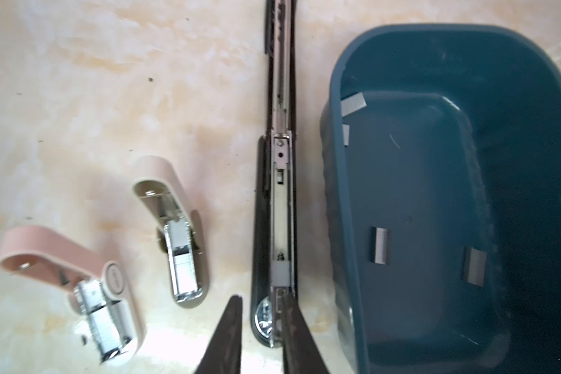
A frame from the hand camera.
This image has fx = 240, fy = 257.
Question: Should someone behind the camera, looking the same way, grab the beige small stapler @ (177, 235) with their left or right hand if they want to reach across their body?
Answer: right

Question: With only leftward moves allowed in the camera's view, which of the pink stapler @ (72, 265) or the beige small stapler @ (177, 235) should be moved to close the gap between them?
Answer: the beige small stapler

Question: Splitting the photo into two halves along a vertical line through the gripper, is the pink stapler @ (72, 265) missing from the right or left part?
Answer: right

